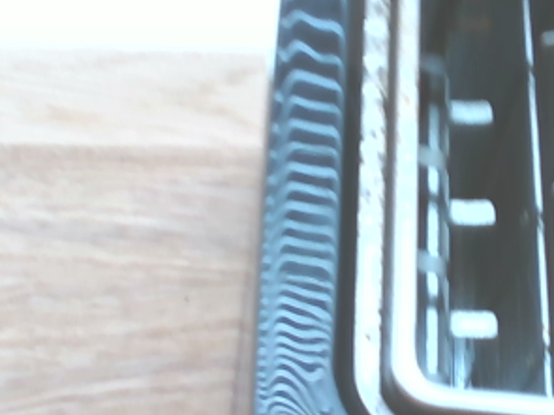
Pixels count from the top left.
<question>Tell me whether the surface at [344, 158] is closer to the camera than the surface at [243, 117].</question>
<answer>Yep</answer>
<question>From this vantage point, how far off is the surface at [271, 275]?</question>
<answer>7.1 in</answer>
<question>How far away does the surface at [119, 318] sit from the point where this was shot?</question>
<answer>13.2 in</answer>
